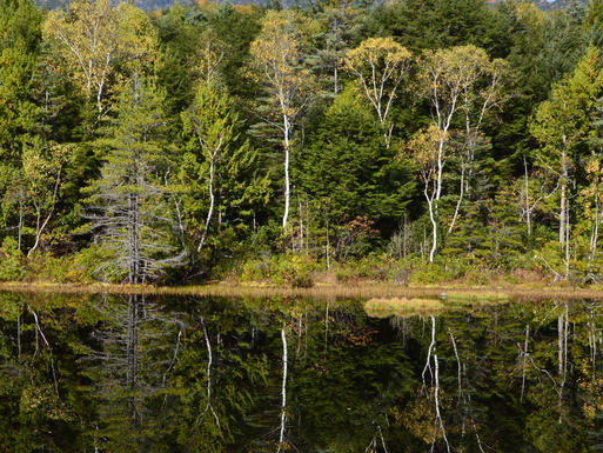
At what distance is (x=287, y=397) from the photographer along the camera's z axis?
20.2 meters

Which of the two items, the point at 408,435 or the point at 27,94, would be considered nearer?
the point at 408,435

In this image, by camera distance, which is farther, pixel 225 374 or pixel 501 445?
pixel 225 374

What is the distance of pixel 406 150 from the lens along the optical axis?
177ft

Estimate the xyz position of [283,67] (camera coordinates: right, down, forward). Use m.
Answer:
(-1.16, -10.17, 48.82)

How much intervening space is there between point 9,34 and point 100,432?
44796 mm

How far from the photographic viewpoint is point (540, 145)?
55735 mm

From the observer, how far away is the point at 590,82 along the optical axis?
51982 mm

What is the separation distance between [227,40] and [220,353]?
44.4 metres

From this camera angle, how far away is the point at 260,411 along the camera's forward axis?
1859 cm

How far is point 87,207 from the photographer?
162 ft

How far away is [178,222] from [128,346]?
20.0 meters

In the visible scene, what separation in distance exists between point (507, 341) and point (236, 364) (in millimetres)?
11317

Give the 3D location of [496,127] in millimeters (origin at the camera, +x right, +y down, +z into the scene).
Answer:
(14228, -7230, 56730)

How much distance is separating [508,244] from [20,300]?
101ft

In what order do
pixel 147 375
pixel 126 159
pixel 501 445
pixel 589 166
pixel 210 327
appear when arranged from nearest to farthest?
pixel 501 445 < pixel 147 375 < pixel 210 327 < pixel 126 159 < pixel 589 166

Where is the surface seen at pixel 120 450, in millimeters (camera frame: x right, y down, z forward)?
(-3588, 4422, 14828)

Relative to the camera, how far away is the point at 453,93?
52173 mm

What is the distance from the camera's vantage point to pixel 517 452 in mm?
15853

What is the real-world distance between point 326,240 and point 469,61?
15.3 m

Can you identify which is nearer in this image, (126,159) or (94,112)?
(126,159)

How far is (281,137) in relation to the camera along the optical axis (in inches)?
2119

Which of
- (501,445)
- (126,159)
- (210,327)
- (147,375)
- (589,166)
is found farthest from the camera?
(589,166)
